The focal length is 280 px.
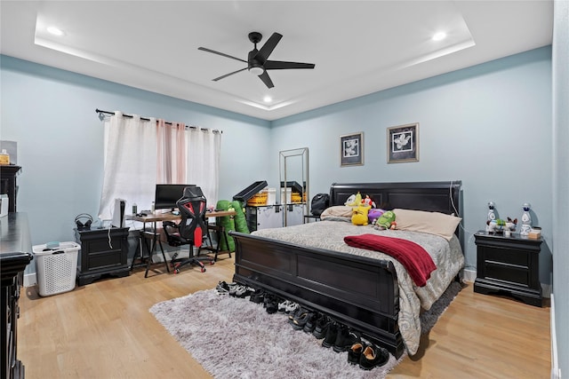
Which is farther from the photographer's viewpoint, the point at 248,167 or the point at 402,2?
the point at 248,167

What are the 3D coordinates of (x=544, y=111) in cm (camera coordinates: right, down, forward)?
(285, -86, 307)

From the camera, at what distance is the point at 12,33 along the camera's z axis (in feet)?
9.27

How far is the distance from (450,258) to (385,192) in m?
1.43

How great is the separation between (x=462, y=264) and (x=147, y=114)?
16.3 ft

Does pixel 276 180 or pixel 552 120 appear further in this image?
pixel 276 180

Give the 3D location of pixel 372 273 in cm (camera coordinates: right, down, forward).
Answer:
(67, 65, 214)

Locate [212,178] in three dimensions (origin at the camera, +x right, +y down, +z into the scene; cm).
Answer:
(-132, -20, 516)

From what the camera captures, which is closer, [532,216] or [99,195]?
[532,216]

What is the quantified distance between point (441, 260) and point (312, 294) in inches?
52.2

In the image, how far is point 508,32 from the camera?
282cm

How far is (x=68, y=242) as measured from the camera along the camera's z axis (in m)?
3.53

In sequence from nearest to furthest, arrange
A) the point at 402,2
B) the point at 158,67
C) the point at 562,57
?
the point at 562,57 < the point at 402,2 < the point at 158,67

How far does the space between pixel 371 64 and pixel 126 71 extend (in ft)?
10.7

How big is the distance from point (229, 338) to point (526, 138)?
148 inches

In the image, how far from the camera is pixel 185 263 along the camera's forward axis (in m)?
4.06

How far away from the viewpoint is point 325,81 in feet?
14.2

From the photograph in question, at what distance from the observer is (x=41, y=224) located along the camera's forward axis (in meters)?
3.51

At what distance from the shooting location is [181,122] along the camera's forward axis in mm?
4883

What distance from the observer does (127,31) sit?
9.67ft

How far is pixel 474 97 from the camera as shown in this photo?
356cm

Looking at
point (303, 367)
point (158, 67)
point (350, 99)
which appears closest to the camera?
point (303, 367)

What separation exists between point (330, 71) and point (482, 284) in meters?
3.25
